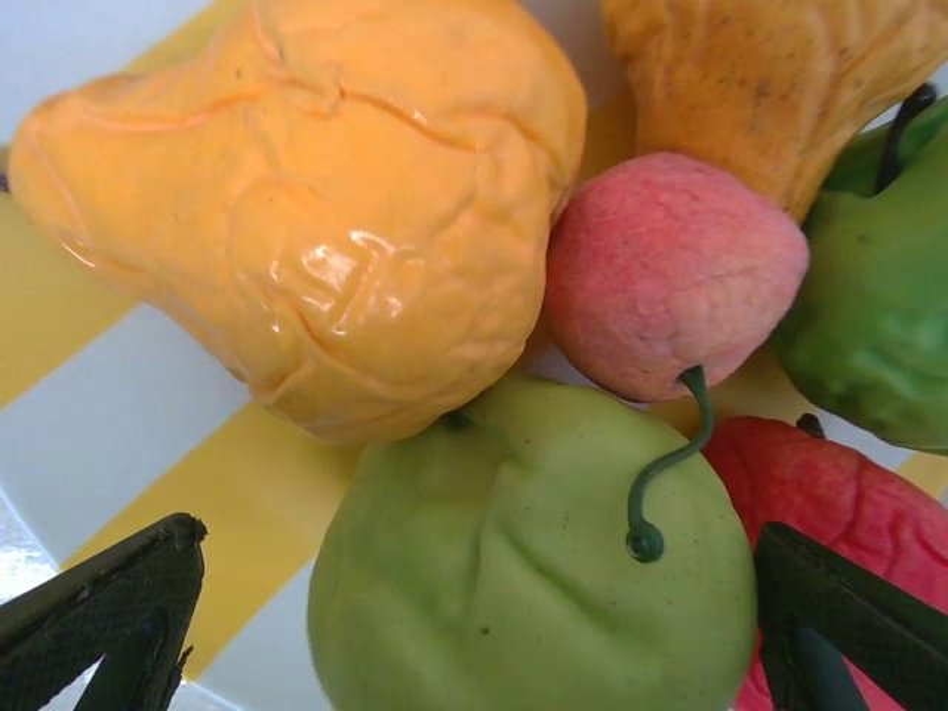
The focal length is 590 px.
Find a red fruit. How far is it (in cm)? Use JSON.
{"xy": [830, 496], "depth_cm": 10.3}
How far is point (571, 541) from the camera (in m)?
0.077
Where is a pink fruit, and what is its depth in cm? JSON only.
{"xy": [667, 274], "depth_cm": 8.9}
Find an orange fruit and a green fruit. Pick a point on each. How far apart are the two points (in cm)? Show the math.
Orange fruit: pixel (339, 208), depth ~ 6.3 cm
Green fruit: pixel (504, 533), depth ~ 7.8 cm
Offset in the image plane ~ 4.4 cm
Depth offset = 7.8 - 6.3 = 1.5 cm
Distance = sqrt(offset in the image plane**2 + depth offset**2) = sqrt(4.4**2 + 1.5**2) = 4.6 cm
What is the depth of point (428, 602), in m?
0.080
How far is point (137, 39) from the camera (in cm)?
10.9
